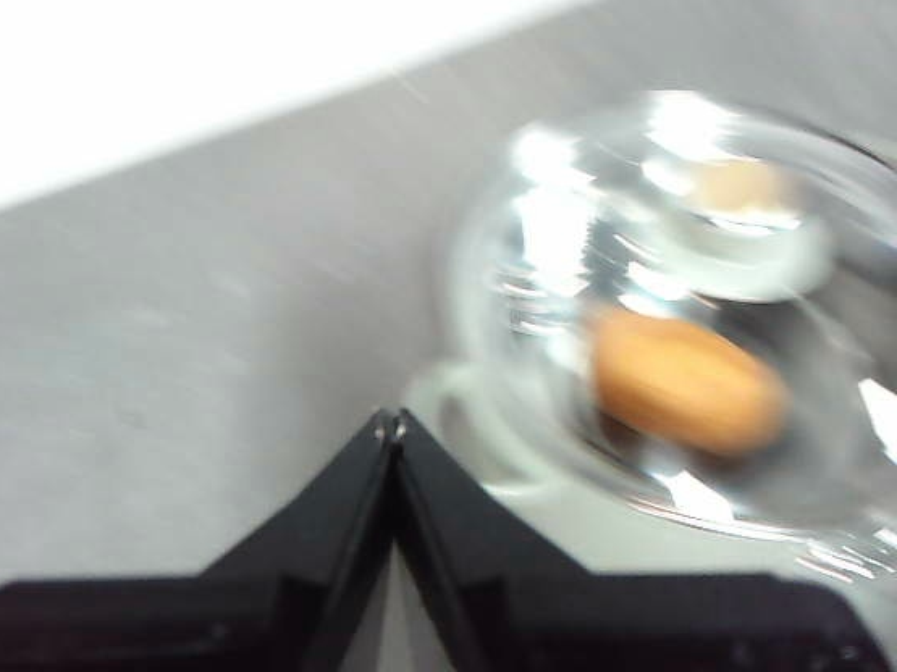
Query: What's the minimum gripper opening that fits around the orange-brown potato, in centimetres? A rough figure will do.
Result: 6
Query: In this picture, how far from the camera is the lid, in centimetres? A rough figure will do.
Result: 40
